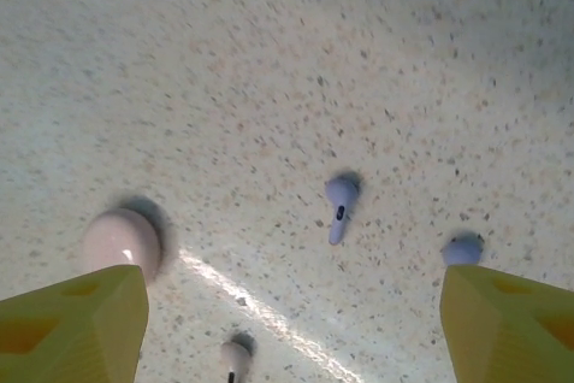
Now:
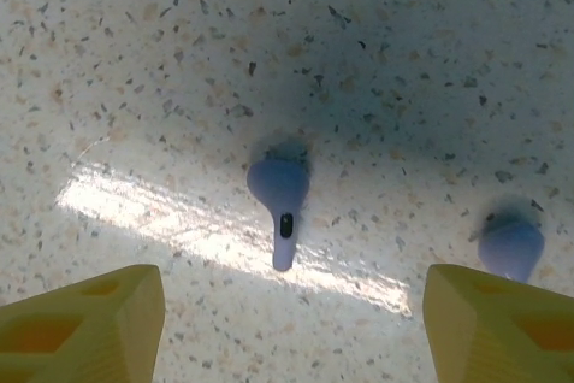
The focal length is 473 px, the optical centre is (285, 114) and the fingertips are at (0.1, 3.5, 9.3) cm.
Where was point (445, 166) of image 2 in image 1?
[432, 205]
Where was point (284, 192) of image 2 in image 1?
[343, 197]
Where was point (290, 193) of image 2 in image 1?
[346, 198]
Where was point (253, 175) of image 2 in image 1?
[329, 186]
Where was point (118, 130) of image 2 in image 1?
[266, 150]
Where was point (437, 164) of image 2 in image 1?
[428, 202]
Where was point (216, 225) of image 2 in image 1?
[302, 212]
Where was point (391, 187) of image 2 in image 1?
[401, 210]
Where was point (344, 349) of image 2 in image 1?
[358, 305]
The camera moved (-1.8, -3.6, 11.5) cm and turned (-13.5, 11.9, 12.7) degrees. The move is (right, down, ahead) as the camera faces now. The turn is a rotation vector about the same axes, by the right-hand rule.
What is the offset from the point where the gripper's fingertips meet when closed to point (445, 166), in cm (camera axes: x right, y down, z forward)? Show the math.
Match in image 1: (432, 205)
Lens distortion: small
With the camera's turn undone = (432, 205) rotated by (13.5, -11.9, -12.7) degrees = (332, 69)
Disparity in x = 332 − 445 = -113 px
Pixels from centre = 332 − 285 = 47 px
Depth = (focal length × move right − pixels from centre × move ahead) ÷ disparity = (473 × (-1.8) − 47 × 11.5) ÷ (-113) = (-851.4 − 540.5) ÷ (-113) = -1391.9 ÷ (-113) = 12.3 cm
Right of the camera = (x − centre x) × depth ÷ focal length = (445 − 285) × 12.3 ÷ 473 = 4.2 cm
Down from the camera = (y − centre y) × depth ÷ focal length = (166 − 114) × 12.3 ÷ 473 = 1.4 cm
From the fingertips = (right, down, depth) − fingertips = (4.2, 1.4, 12.3) − (0.1, 3.5, 9.3) = (4.1, -2.1, 3.0) cm
Is that point where the fingertips would close? no
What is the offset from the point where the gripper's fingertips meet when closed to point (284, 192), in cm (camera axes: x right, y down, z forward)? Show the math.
Match in image 1: (343, 197)
Lens distortion: small
With the camera's turn undone = (343, 197) rotated by (13.5, -11.9, -12.7) degrees = (249, 81)
Disparity in y = 81 − 192 = -111 px
Pixels from centre = 81 − 114 = -33 px
Depth = (focal length × move down − pixels from centre × move ahead) ÷ disparity = (473 × (-3.6) − (-33) × 11.5) ÷ (-111) = (-1702.8 − (-379.5)) ÷ (-111) = -1323.3 ÷ (-111) = 11.9 cm
Right of the camera = (x − centre x) × depth ÷ focal length = (284 − 285) × 11.9 ÷ 473 = 0.0 cm
Down from the camera = (y − centre y) × depth ÷ focal length = (192 − 114) × 11.9 ÷ 473 = 2.0 cm
From the fingertips = (right, down, depth) − fingertips = (0.0, 2.0, 11.9) − (0.1, 3.5, 9.3) = (-0.1, -1.5, 2.6) cm
Is that point where the fingertips would close? no
